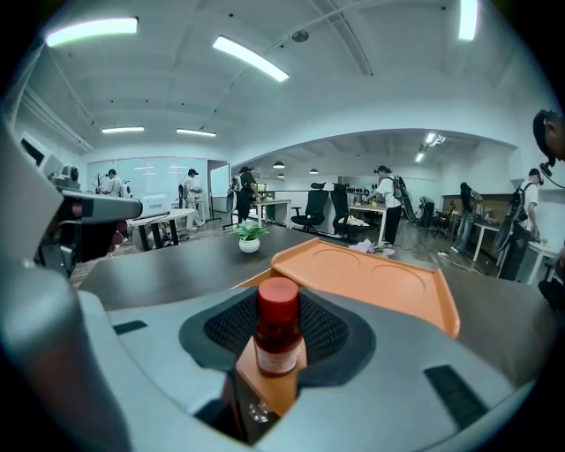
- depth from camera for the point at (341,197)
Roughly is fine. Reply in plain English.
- The point at (341,197) appears at a camera distance of 229 centimetres.
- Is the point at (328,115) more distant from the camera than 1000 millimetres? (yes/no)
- yes
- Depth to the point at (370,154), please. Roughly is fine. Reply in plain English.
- From the viewpoint of this photo, the point at (370,154) is 419 centimetres away.
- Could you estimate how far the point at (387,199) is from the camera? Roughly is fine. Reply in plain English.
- The range from the camera to the point at (387,199) is 222 centimetres.
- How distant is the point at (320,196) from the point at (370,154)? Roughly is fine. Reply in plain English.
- The distance from the point at (370,154) to the point at (320,196) is 373 centimetres.
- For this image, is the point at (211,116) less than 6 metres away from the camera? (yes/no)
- yes
